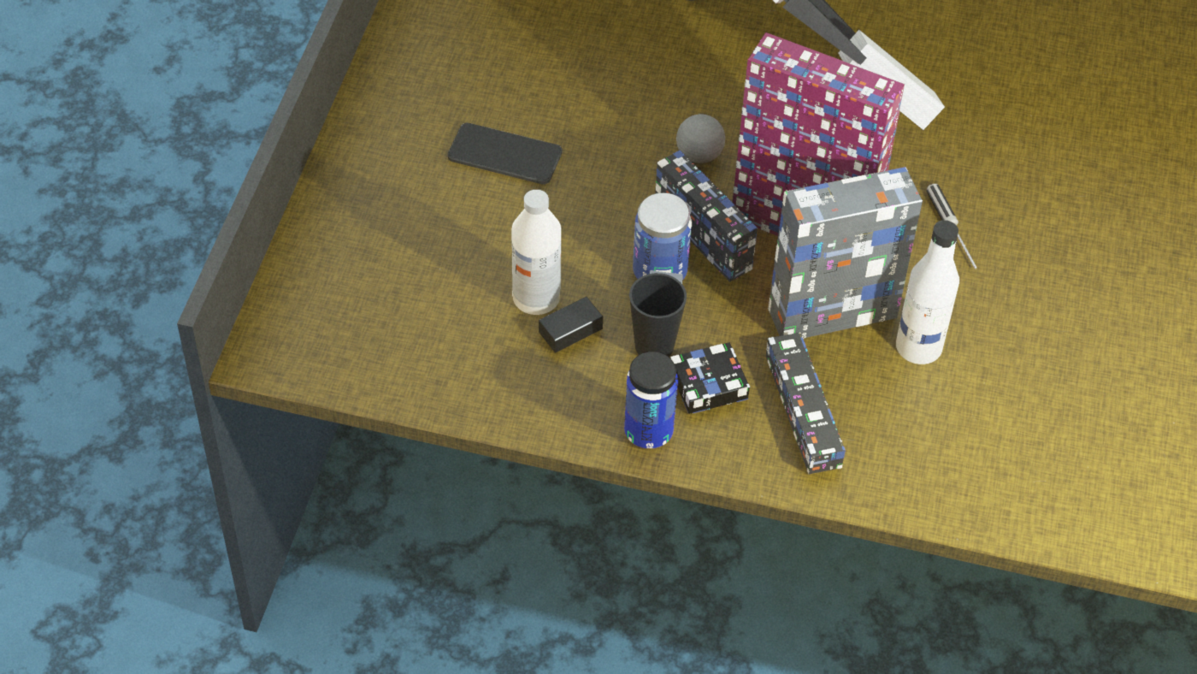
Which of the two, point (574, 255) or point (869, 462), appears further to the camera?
point (574, 255)

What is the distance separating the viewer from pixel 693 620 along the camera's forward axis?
3230mm

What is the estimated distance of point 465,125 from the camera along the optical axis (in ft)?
9.771

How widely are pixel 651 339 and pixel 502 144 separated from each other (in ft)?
1.370

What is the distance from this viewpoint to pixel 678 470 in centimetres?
265.0

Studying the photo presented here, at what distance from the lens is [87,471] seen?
336.7 centimetres

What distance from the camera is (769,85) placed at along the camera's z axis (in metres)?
2.673

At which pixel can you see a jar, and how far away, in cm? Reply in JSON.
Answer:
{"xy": [651, 399], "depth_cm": 257.9}

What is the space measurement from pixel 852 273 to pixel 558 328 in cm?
37.7

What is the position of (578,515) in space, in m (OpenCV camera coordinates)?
(-0.031, 0.276, 3.338)

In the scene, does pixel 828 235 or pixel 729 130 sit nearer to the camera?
pixel 828 235

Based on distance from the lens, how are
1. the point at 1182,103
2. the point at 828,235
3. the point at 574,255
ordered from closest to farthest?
the point at 828,235
the point at 574,255
the point at 1182,103

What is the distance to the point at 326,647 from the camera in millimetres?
3189

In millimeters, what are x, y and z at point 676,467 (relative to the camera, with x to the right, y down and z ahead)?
(96, 161, 2652)

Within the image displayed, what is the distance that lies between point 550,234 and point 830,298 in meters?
0.364

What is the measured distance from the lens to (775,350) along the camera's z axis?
2.715m

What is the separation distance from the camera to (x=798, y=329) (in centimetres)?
275.8

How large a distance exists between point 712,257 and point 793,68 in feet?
1.008
